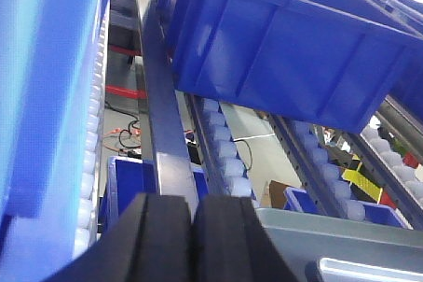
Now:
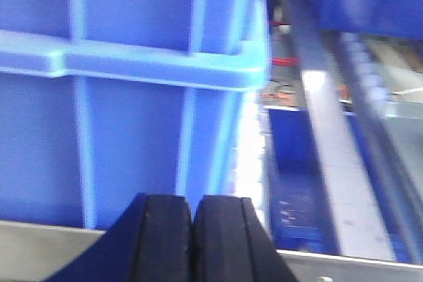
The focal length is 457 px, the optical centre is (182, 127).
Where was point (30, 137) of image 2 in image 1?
out of view
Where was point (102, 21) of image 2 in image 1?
out of view
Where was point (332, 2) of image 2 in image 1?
[194, 64]
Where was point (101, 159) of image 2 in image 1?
out of view
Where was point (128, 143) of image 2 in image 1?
out of view
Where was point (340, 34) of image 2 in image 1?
[200, 99]
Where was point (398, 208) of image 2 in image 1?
out of view
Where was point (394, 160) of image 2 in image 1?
out of view
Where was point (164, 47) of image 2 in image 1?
out of view
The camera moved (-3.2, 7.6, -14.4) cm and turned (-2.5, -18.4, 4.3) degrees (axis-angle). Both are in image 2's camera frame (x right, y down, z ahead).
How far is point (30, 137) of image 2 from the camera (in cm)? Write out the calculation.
Same point in image 1: out of view, so can't triangulate
Depth by eye ≈ 30.6 cm
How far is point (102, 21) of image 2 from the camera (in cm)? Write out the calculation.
Same point in image 1: out of view, so can't triangulate
Depth by eye ≈ 25.8 cm
